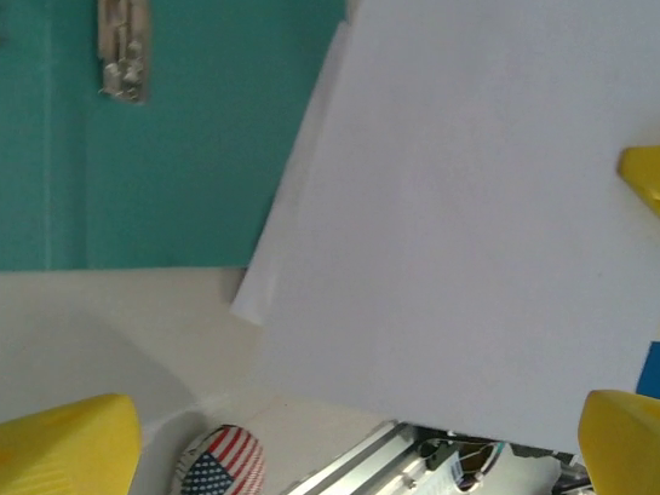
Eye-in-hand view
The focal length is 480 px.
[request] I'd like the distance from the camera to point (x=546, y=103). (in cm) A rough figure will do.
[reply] 23 centimetres
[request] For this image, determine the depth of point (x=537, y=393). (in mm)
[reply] 247 millimetres
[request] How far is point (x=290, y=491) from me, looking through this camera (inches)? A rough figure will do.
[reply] 15 inches
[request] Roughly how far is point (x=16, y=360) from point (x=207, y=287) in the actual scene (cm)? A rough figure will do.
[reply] 12 centimetres
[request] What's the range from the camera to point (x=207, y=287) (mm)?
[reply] 336 millimetres
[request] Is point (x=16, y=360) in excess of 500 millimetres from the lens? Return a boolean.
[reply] false
